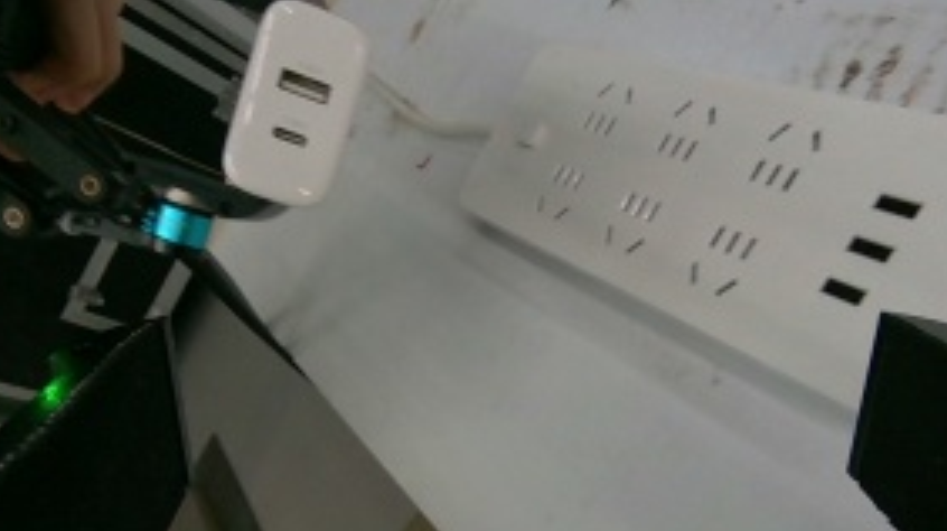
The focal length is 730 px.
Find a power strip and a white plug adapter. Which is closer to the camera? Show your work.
Power strip: at (780, 210), depth ≈ 23.1 cm
White plug adapter: at (307, 68), depth ≈ 17.7 cm
Depths: 17.7 < 23.1
Closer: white plug adapter
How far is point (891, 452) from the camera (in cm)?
9.4
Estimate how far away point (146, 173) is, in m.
0.19
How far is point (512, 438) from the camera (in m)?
0.32
